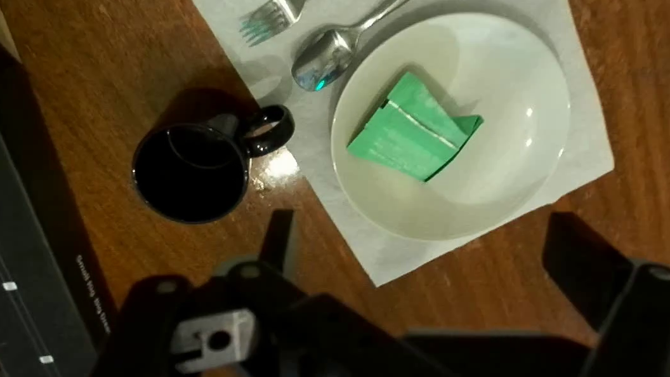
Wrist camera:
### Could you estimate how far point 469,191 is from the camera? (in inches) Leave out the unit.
18.5

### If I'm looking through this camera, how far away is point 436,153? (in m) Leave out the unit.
0.420

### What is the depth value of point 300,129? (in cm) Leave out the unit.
42.8

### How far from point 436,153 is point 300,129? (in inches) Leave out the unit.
5.0

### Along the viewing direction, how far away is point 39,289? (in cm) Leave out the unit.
39.9

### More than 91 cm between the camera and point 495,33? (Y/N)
N

